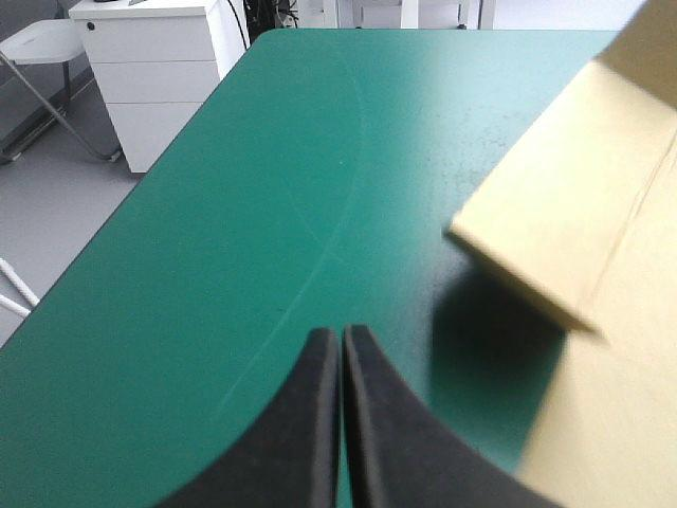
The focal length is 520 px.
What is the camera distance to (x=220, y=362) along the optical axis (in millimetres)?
325

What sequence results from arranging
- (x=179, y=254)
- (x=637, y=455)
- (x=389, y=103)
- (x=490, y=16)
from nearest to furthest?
(x=637, y=455)
(x=179, y=254)
(x=389, y=103)
(x=490, y=16)

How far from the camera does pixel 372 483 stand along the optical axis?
6.3 cm

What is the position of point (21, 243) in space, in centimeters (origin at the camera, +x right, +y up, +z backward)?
(-103.0, -5.3, -174.1)

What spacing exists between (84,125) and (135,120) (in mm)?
754

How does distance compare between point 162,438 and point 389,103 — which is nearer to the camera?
point 162,438

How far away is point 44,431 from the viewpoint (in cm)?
29.9

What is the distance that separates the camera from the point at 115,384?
0.319 metres

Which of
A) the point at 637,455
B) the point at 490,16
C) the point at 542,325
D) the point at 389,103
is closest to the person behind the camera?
the point at 637,455

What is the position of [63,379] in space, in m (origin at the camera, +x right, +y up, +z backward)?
(-0.166, -0.093, -0.324)

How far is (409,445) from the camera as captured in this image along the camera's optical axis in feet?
0.236

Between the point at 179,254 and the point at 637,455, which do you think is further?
the point at 179,254

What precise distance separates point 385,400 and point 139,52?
169.4 cm

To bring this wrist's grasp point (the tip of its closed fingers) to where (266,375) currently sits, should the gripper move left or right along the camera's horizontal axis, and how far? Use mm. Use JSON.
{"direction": "left", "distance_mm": 43}

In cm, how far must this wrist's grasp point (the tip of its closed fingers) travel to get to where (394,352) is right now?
20.9

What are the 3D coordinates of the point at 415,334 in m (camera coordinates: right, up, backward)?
(0.051, -0.068, -0.331)

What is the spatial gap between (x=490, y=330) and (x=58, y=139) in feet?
7.690

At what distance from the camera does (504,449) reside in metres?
0.273

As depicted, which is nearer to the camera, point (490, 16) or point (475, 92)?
point (475, 92)

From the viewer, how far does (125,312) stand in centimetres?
36.2

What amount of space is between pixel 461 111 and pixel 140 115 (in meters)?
1.427

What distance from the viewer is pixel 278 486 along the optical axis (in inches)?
2.45

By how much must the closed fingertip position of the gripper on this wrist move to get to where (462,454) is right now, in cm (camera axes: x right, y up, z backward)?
(1.5, 0.2, 5.1)

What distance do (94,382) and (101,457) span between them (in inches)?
2.00

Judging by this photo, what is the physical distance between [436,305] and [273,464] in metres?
0.290

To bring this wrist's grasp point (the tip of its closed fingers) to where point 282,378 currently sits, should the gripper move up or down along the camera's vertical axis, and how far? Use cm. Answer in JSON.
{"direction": "down", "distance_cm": 5.9}

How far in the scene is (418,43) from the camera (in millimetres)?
678
